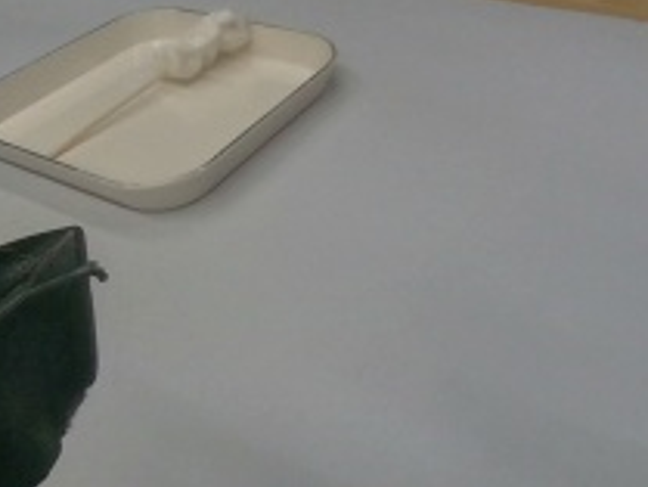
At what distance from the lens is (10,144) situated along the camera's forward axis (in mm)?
303

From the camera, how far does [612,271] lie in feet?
0.771

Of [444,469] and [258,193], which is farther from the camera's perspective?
[258,193]

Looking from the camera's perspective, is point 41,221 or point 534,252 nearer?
point 534,252

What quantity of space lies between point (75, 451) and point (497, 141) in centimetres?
21.1

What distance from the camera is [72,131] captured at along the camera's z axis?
33.7cm

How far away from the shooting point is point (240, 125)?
329 millimetres

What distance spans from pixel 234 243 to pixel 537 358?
0.397 ft

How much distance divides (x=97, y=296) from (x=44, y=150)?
0.363 ft

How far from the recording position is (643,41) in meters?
0.366

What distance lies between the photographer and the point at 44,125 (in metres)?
0.344

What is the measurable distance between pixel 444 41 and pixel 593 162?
13.7cm

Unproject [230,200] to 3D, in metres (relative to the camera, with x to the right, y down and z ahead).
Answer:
(-0.039, -0.019, 0.286)

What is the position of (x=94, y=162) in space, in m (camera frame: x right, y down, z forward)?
(-0.106, -0.038, 0.314)

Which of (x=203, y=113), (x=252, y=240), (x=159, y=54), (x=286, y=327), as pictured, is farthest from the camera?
(x=159, y=54)

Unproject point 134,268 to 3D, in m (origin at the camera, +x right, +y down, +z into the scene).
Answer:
(-0.071, 0.009, 0.258)

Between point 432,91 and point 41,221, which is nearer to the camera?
point 41,221

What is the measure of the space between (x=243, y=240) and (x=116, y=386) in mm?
75

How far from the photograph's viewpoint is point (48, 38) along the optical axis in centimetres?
43.2

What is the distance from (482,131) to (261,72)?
12.9 cm

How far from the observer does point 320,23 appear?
0.417 m

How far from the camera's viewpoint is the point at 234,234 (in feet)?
0.883

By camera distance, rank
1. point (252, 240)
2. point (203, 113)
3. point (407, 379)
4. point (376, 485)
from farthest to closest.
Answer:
point (203, 113) → point (252, 240) → point (407, 379) → point (376, 485)
